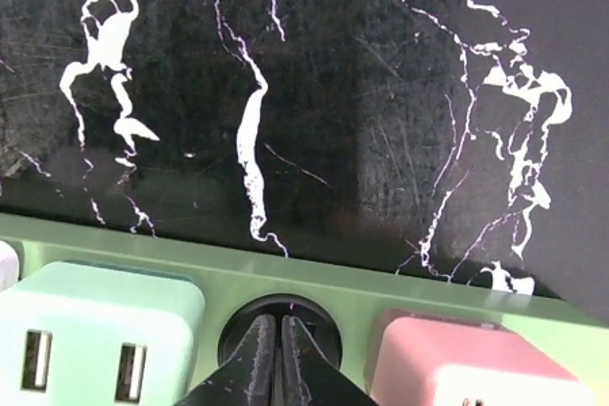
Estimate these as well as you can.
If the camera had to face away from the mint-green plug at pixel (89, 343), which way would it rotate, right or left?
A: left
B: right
B
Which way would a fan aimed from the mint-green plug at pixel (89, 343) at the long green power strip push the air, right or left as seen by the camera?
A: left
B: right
B
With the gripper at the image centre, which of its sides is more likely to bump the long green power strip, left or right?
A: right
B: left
A
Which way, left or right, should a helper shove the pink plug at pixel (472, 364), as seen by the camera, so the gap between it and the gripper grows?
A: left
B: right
B
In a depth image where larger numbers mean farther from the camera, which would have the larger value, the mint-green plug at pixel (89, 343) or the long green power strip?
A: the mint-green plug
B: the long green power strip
B
